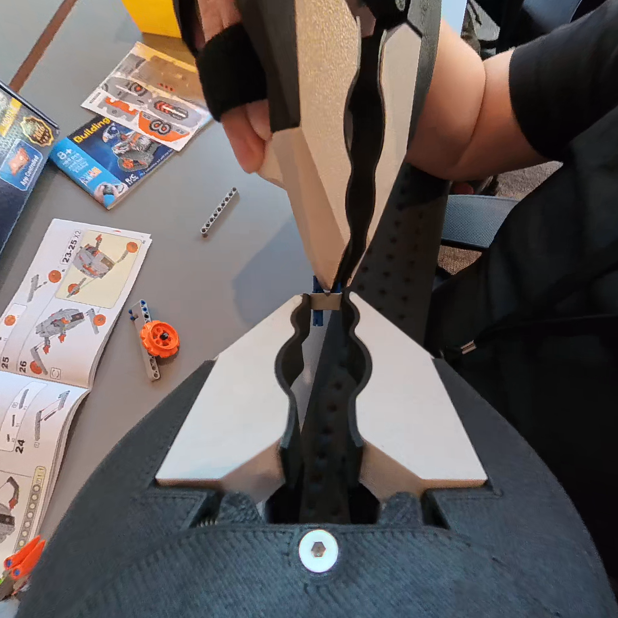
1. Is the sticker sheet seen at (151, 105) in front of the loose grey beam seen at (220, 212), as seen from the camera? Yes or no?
no
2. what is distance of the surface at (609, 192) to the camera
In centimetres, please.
21.9 cm
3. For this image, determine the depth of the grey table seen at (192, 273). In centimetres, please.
38.5 cm
